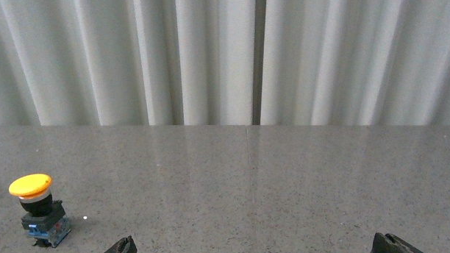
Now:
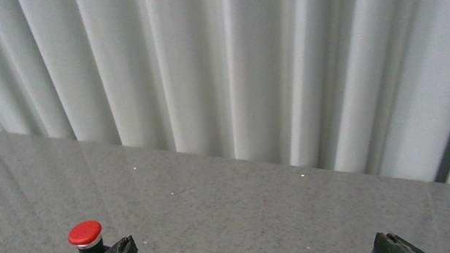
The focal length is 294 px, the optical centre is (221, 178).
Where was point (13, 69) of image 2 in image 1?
out of view
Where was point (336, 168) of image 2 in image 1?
[185, 123]
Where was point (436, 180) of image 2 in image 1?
[253, 123]
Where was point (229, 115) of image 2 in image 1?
[89, 83]
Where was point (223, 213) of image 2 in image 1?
[87, 155]
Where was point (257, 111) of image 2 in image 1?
[114, 77]
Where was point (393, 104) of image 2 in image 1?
[215, 66]
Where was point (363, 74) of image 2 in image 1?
[190, 41]
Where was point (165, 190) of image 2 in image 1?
[28, 148]
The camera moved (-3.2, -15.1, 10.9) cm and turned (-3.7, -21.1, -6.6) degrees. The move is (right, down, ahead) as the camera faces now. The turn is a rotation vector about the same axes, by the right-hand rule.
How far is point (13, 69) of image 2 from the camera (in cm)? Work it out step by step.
Match in image 1: out of view, so can't triangulate
Depth by eye ≈ 73.9 cm
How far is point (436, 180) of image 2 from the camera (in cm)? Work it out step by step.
Match in image 1: (253, 123)
Lens distortion: small
Without the rotation = (253, 123) rotated by (3.7, 21.1, 6.6) degrees = (383, 106)
Disparity in y = 106 − 180 = -74 px
Pixels from centre = 106 − 178 = -72 px
Depth = (focal length × move down − pixels from centre × move ahead) ÷ disparity = (294 × (-15.1) − (-72) × 10.9) ÷ (-74) = (-4439.4 − (-784.8)) ÷ (-74) = -3654.6 ÷ (-74) = 49.4 cm
